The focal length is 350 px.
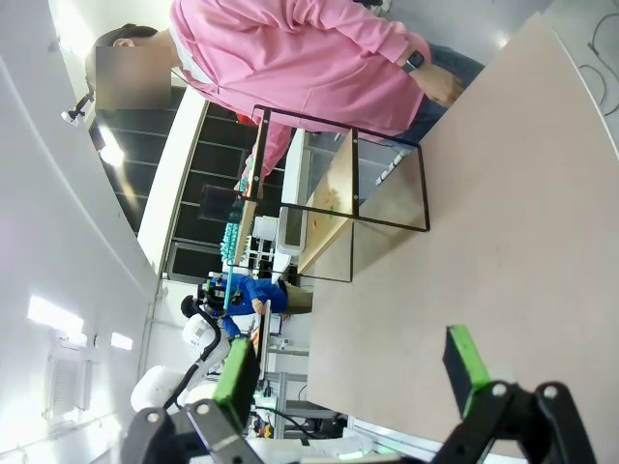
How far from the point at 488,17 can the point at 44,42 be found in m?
2.392

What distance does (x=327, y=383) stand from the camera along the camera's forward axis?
3.472ft

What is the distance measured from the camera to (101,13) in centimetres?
267.9

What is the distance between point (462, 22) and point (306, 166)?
4.362 feet

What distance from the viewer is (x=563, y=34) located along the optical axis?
3.069 feet

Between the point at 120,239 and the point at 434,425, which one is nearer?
the point at 434,425

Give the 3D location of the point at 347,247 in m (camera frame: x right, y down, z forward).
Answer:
(0.140, 0.016, 1.112)

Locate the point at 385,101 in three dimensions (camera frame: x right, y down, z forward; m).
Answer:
(0.185, -0.319, 0.738)

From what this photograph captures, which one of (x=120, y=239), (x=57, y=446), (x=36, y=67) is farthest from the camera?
(x=120, y=239)

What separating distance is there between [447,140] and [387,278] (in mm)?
332

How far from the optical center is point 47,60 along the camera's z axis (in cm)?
148.6

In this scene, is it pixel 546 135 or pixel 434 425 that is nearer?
pixel 546 135

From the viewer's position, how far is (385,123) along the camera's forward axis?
2.590 feet

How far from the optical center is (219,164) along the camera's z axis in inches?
205.78

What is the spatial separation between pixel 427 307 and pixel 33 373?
2613 mm

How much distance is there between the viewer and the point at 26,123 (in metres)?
1.512

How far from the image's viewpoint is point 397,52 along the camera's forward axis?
60.3 cm

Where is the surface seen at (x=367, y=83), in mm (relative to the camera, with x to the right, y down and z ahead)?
(138, -346, 707)

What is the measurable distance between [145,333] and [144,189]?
2.096m

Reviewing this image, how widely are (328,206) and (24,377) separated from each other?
2433 mm

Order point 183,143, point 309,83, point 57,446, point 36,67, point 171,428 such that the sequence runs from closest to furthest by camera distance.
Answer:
point 171,428
point 309,83
point 36,67
point 57,446
point 183,143

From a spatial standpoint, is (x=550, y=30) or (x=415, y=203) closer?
(x=550, y=30)

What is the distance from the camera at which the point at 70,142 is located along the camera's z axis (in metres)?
2.077
